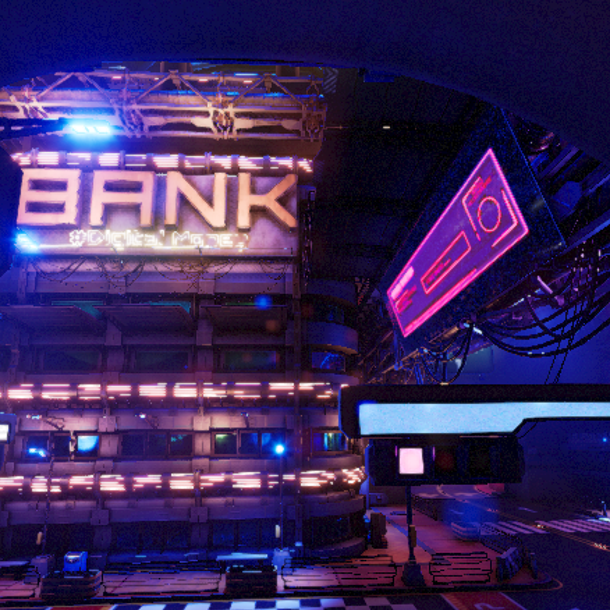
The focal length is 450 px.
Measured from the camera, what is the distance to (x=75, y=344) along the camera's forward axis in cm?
2479

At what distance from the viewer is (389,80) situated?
8036 mm

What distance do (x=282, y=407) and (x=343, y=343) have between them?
5.33m

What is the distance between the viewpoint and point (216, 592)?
18.0 m

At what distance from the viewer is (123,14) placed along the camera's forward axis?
6276 mm

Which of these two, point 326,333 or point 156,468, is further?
point 326,333

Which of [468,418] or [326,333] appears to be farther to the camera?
[326,333]

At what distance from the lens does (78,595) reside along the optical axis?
17.5 m

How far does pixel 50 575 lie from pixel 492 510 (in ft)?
117

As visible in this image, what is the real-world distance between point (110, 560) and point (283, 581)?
9.13 m

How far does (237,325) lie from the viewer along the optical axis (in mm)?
24574

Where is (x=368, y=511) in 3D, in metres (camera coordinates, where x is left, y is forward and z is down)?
(-5.67, 38.06, 18.55)

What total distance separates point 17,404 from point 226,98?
19.7 meters

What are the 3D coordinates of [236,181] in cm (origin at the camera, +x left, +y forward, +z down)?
(402, 2699, -706)

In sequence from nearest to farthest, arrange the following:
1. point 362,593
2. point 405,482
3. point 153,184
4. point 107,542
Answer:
1. point 405,482
2. point 362,593
3. point 107,542
4. point 153,184

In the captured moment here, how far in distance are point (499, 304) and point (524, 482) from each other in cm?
3778

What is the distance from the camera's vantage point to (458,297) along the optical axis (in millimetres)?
16442

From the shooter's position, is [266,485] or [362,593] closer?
[362,593]

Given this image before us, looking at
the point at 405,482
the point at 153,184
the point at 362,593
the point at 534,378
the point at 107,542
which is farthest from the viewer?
the point at 534,378

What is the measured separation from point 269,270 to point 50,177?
13.1m

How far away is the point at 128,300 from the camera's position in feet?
85.9

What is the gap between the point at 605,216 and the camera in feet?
31.3

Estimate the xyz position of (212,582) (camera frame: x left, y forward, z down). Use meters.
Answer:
(4.00, 18.18, 12.05)
